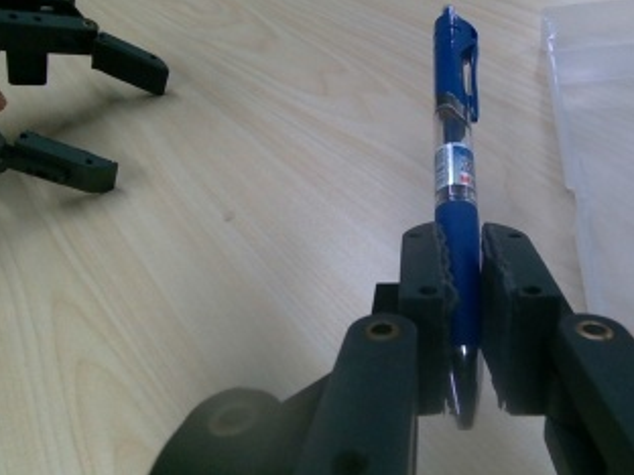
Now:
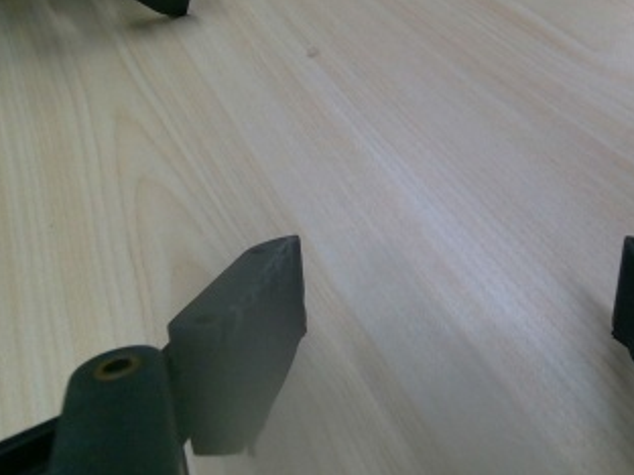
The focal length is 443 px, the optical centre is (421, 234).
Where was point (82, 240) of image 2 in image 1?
[25, 433]
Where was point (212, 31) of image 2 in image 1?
[138, 203]
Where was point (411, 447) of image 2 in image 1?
out of view
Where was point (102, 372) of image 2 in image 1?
on the gripper
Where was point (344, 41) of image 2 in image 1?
[255, 202]
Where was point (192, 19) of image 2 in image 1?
[119, 192]
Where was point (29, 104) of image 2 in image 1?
out of view
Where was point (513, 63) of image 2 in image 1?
[395, 210]
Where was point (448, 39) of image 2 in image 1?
[341, 192]
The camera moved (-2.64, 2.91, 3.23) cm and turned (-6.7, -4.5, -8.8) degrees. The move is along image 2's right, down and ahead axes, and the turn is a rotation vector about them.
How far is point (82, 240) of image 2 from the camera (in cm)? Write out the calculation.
In image 1: (25, 433)
Lens distortion: small
With the camera's turn undone = (25, 433) rotated by (6.7, 4.5, 8.8) degrees = (77, 310)
Shift in y = 310 - 240 = 70 px
Pixels from centre = 310 - 234 = 76 px
Depth = (focal length · move down - pixels from centre · move ahead) / shift = (443 · 2.91 - 76 · 3.23) / 70 = (1289.13 - 245.48) / 70 = 1043.65 / 70 = 14.9 cm
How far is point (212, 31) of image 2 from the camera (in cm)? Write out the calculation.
In image 1: (138, 203)
Lens distortion: small
With the camera's turn undone = (138, 203) rotated by (6.7, 4.5, 8.8) degrees = (191, 113)
Shift in y = 113 - 31 = 82 px
Pixels from centre = 113 - 234 = -121 px
Depth = (focal length · move down - pixels from centre · move ahead) / shift = (443 · 2.91 - (-121) · 3.23) / 82 = (1289.13 - (-390.83)) / 82 = 1679.96 / 82 = 20.5 cm
